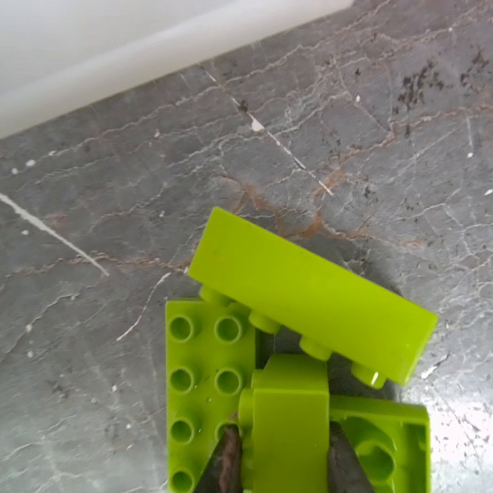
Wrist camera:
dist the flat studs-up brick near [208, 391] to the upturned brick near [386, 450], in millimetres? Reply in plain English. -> The segment joining the flat studs-up brick near [208, 391] and the upturned brick near [386, 450] has a length of 60 millimetres.
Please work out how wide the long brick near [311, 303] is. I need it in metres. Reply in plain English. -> The real width of the long brick near [311, 303] is roughly 0.019 metres.
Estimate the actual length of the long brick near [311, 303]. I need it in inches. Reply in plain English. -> The overall length of the long brick near [311, 303] works out to 2.5 inches.
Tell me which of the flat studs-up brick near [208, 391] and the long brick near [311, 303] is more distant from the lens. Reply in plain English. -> Comparing the long brick near [311, 303] and the flat studs-up brick near [208, 391], the more distant object is the flat studs-up brick.
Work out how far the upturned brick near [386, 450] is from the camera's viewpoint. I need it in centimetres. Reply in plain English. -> The depth of the upturned brick near [386, 450] is 9.7 centimetres.
